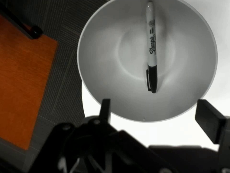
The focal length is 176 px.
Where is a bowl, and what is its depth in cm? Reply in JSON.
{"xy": [99, 60], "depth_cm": 26.4}
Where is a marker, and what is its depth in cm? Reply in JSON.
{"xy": [152, 56], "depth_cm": 24.9}
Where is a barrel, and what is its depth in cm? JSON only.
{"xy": [150, 29], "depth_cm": 23.0}
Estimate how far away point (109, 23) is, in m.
0.233
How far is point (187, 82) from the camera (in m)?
0.254
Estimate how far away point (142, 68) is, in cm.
28.8
